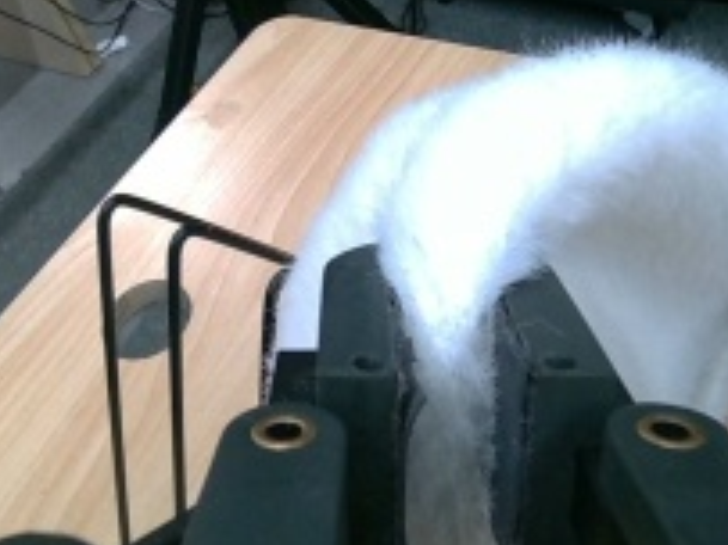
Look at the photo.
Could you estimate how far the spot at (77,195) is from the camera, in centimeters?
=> ~138.7 centimeters
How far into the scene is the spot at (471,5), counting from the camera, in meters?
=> ~1.521 meters
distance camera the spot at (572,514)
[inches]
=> ~3.2 inches
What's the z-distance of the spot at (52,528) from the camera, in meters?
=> ~0.345 meters
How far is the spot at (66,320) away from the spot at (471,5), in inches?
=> ~50.7 inches
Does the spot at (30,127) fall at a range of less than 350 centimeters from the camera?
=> Yes
